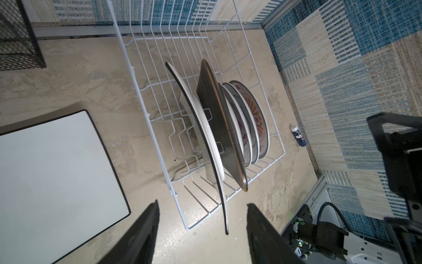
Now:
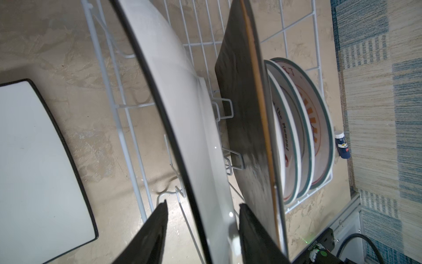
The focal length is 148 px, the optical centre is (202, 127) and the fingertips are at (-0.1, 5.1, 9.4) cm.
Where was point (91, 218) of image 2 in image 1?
[125, 202]
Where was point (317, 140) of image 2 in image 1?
[263, 129]
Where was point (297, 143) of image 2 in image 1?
[248, 131]
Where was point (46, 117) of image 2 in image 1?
[95, 133]
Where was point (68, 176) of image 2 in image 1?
[107, 173]
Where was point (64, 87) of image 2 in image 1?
[101, 113]
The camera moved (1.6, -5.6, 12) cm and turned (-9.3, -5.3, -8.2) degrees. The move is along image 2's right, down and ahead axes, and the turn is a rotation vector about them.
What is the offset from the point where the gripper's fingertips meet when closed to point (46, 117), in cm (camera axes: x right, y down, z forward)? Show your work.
Same point in image 1: (95, 133)
Lens distortion: small
Without the rotation = (95, 133) rotated by (9.3, 5.3, 8.2) degrees = (115, 96)
Parallax in x = 115 - 46 = 69 px
Pixels from centre = 115 - 202 = -87 px
Depth = (focal length * move right - pixels from centre * move ahead) / parallax = (148 * 1.6 - (-87) * 12) / 69 = (236.8 - (-1044)) / 69 = 1280.8 / 69 = 18.6 cm
Right of the camera = (x - centre x) * depth / focal length = (46 - 202) * 18.6 / 148 = -19.6 cm
Down from the camera = (y - centre y) * depth / focal length = (117 - 127) * 18.6 / 148 = -1.3 cm
Offset = (right, down, depth) - fingertips = (-19.6, -1.3, 18.6) - (-0.1, 5.1, 9.4) = (-19.5, -6.4, 9.2) cm
Would closing now pinch that exact spot? no
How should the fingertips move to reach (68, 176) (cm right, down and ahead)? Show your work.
Same point in image 1: (107, 173)
Lens distortion: small
Without the rotation = (107, 173) rotated by (9.3, 5.3, 8.2) degrees = (124, 134)
Parallax in x = 124 - 68 = 56 px
Pixels from centre = 124 - 202 = -78 px
Depth = (focal length * move right - pixels from centre * move ahead) / parallax = (148 * 1.6 - (-78) * 12) / 56 = (236.8 - (-936)) / 56 = 1172.8 / 56 = 20.9 cm
Right of the camera ≈ -18.9 cm
Down from the camera ≈ 6.6 cm
Offset = (right, down, depth) - fingertips = (-18.9, 6.6, 20.9) - (-0.1, 5.1, 9.4) = (-18.8, 1.5, 11.5) cm
Would closing now pinch that exact spot? no
